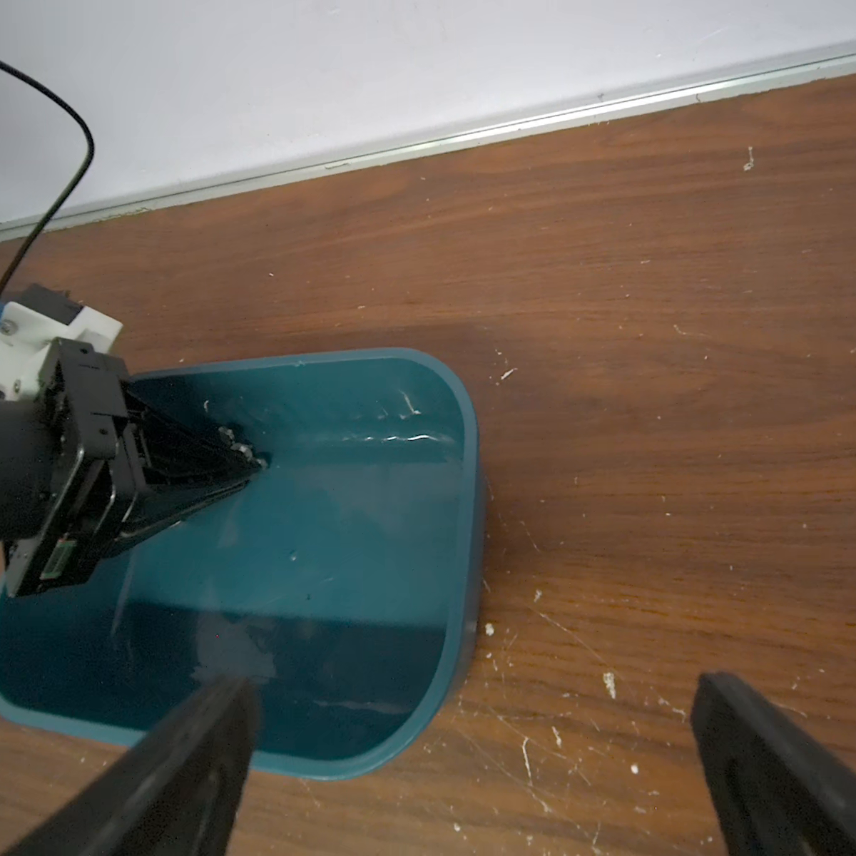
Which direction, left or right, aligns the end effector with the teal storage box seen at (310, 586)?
left
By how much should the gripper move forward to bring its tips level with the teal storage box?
139 mm
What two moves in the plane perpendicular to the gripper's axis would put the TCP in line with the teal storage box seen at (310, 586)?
left: 80 mm / down: 103 mm
